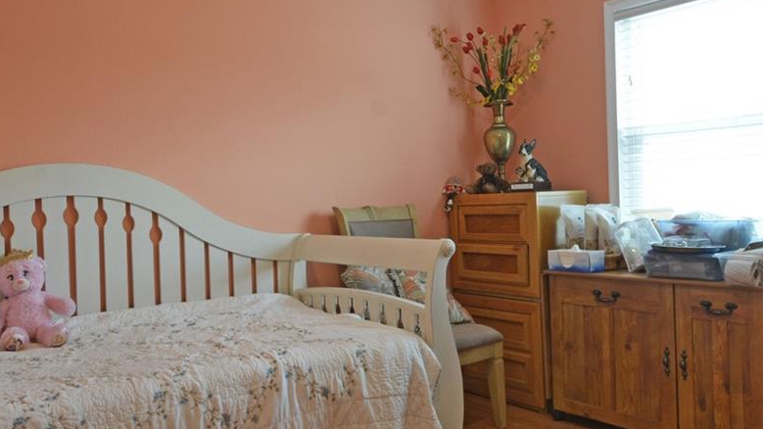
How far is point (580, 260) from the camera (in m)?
3.106
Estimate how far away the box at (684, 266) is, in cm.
277.9
